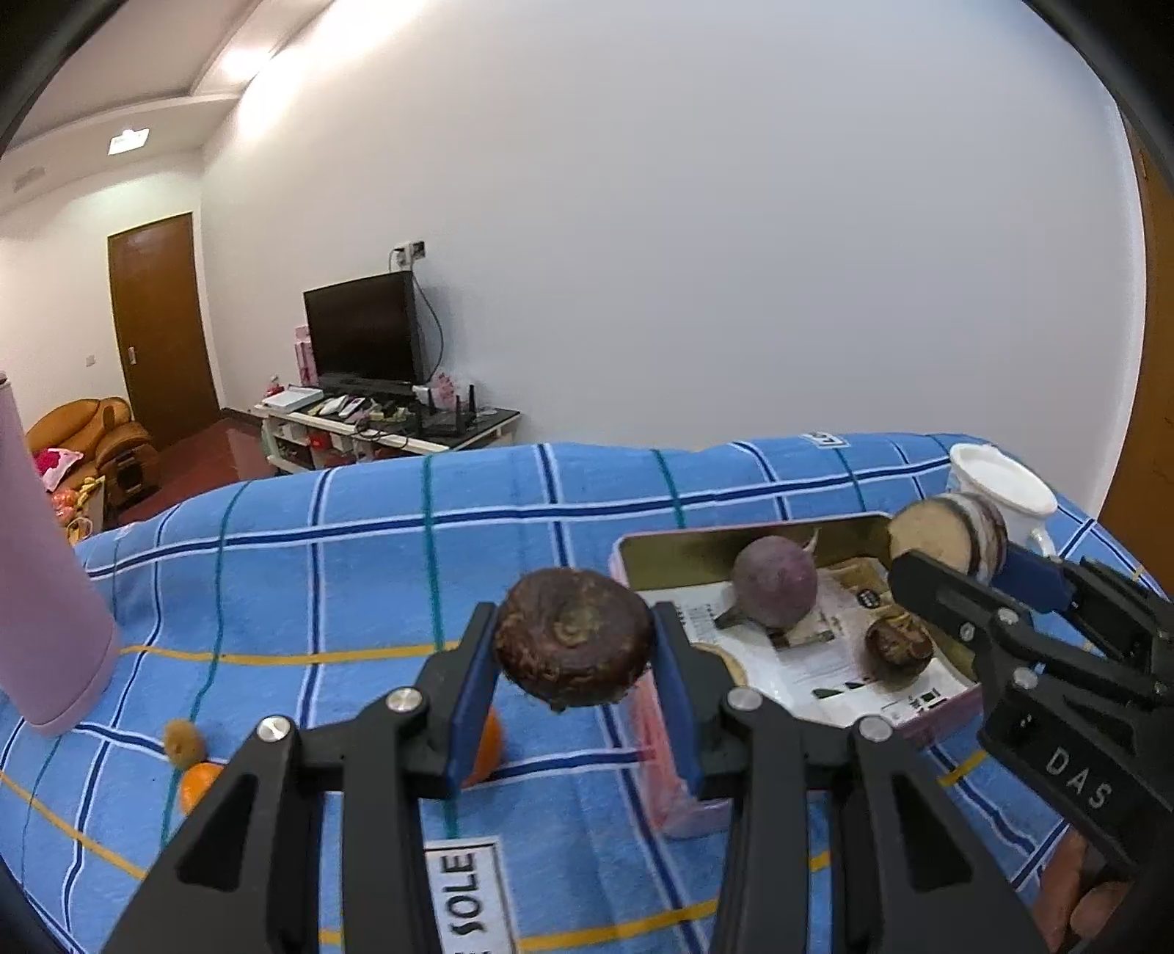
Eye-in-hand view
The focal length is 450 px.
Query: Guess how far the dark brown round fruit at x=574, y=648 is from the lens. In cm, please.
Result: 9.6
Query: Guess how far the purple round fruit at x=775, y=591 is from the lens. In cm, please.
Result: 21.6
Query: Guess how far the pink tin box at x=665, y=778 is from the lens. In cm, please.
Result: 13.5
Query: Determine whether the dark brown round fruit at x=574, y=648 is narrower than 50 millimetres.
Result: yes
